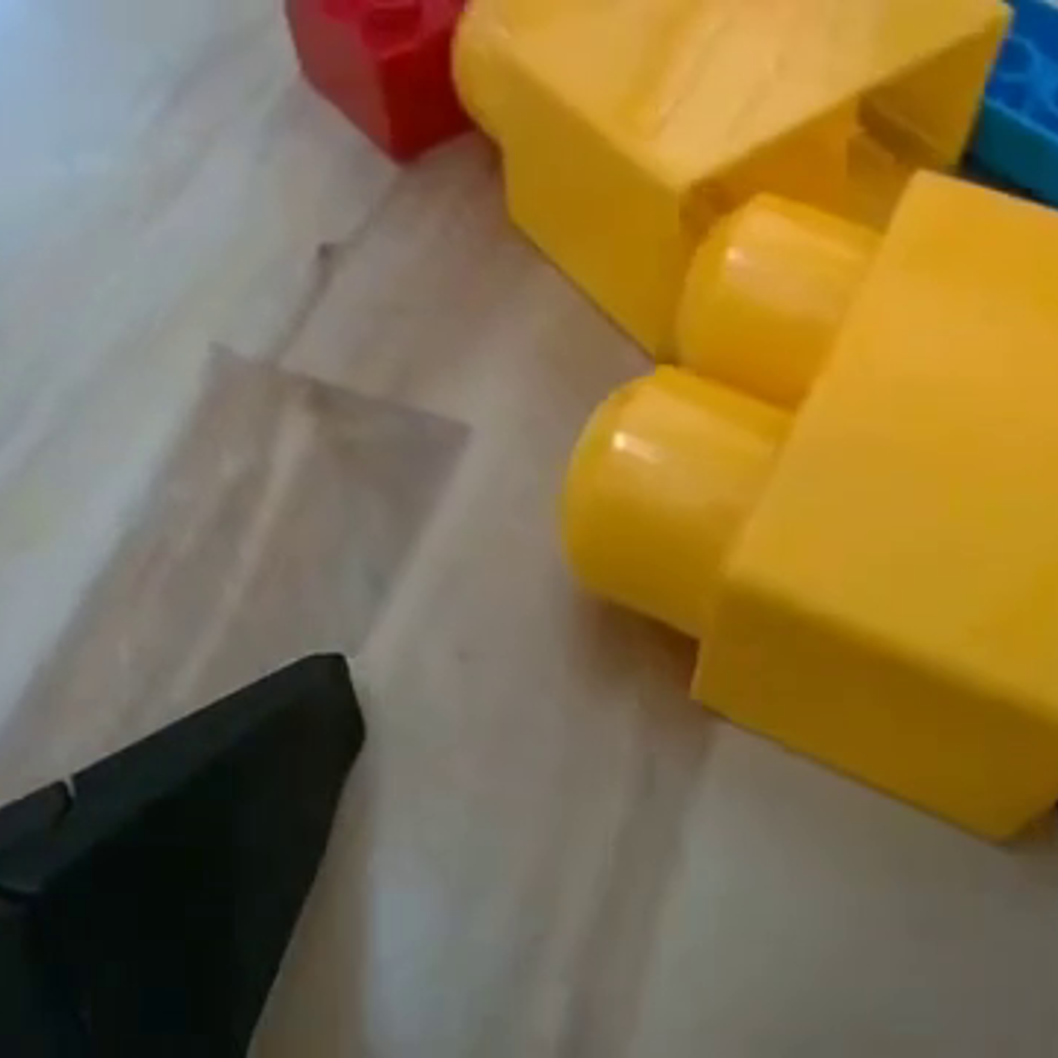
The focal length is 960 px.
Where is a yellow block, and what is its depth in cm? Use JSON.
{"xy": [924, 598], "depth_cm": 7.9}
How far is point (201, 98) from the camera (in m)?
0.15
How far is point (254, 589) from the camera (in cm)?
11.0
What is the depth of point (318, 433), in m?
0.12
